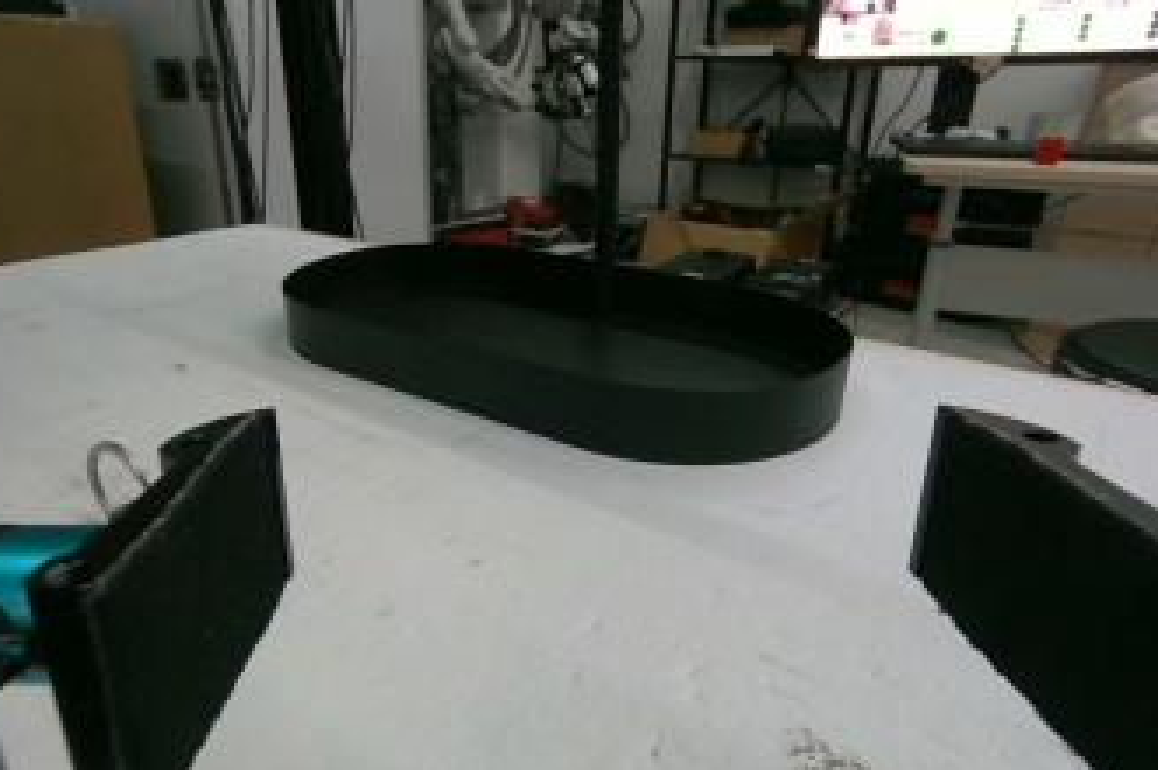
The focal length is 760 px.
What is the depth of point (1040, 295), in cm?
152.6
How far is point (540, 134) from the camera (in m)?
3.32
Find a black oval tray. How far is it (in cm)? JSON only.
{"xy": [544, 376], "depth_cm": 29.1}
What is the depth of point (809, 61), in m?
1.55
